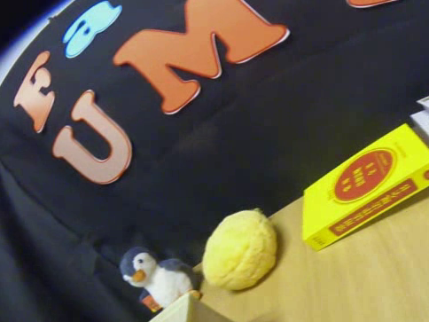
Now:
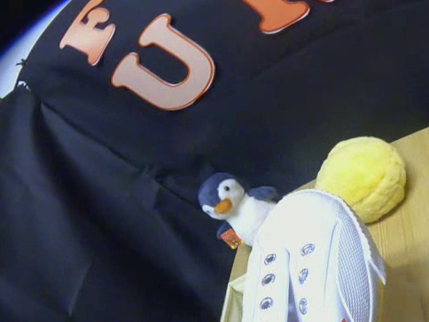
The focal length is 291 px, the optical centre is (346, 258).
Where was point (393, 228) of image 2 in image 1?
[266, 290]
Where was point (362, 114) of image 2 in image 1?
[258, 182]
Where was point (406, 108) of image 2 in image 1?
[297, 171]
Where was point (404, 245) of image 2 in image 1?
[271, 305]
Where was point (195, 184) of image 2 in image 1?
[120, 255]
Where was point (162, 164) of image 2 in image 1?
[99, 233]
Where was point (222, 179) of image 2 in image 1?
[136, 253]
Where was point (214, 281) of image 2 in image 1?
out of view
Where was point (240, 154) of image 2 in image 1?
[160, 225]
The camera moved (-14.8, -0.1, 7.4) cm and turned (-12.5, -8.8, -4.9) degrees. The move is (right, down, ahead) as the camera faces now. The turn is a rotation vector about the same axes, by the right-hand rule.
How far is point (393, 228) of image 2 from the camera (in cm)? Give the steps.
Match in image 1: (266, 290)
Lens distortion: too large to triangulate
Depth ~ 46.9 cm
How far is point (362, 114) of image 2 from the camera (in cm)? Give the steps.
Match in image 1: (258, 182)
Lens distortion: too large to triangulate
Depth ~ 61.5 cm
